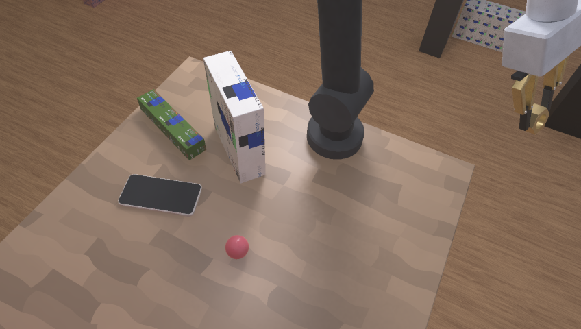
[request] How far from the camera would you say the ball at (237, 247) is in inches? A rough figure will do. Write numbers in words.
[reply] twenty-nine inches
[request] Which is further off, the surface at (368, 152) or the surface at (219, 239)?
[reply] the surface at (368, 152)
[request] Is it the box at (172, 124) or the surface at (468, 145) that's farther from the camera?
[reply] the surface at (468, 145)
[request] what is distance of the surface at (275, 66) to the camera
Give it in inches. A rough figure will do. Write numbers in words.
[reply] ninety-seven inches
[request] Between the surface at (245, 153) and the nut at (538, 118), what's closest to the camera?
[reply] the nut at (538, 118)
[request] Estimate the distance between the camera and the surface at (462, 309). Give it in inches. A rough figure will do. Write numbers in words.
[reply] sixty-five inches
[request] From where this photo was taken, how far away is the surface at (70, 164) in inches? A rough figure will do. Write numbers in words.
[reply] seventy-nine inches
